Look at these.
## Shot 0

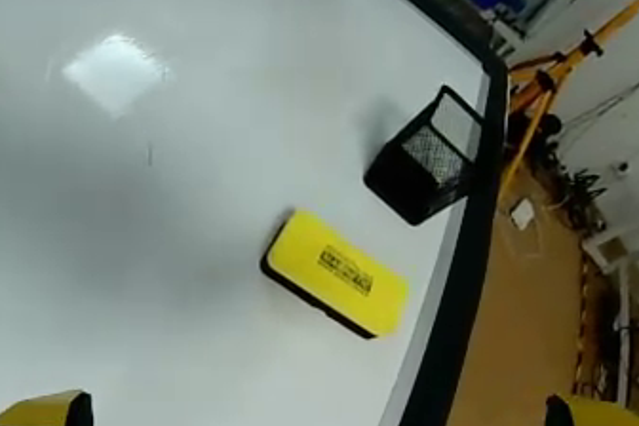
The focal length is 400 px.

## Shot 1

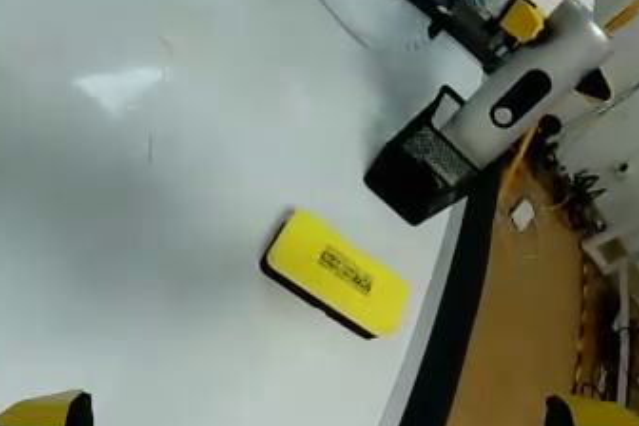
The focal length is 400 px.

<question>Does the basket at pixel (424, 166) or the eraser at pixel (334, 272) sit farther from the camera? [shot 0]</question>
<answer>the basket</answer>
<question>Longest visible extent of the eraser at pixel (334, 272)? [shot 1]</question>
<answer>11.3 centimetres</answer>
